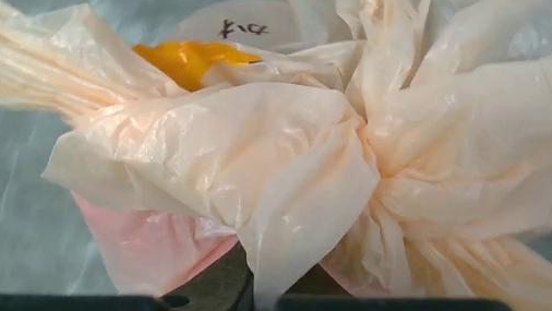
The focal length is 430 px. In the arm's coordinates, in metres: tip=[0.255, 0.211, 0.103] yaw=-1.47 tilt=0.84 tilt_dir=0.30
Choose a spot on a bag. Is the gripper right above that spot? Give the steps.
Bag: at (403, 136)
Spot straight below the gripper: (317, 194)
Error right in the image: about 0.043 m
Error up in the image: about 0.030 m
Image right, in the arm's axes = (cos(yaw), sin(yaw)) = (cos(-1.47), sin(-1.47)) = (0.101, -0.995)
Image up, in the arm's axes = (-sin(yaw), cos(yaw)) = (0.995, 0.101)
Move = error right * image right + error up * image up = 0.043 * (0.101, -0.995) + 0.030 * (0.995, 0.101) = (0.034, -0.040) m
New position = tip + move = (0.255, 0.211) + (0.034, -0.040) = (0.289, 0.171) m
Distance to move = sqrt(0.034^2 + (-0.040)^2) = 0.052 m
Lined up (within 0.02 m)? 0.052 >= 0.02, so no
